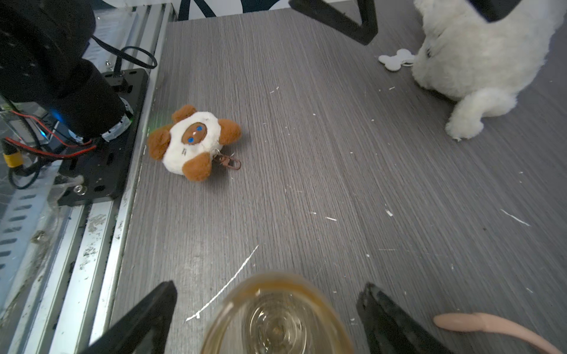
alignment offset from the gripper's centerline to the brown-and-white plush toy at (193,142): 8.0 cm left, 3.0 cm up.
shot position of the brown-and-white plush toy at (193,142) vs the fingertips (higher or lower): Higher.
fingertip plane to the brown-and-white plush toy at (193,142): 12.6 cm.
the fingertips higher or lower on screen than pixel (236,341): Higher.
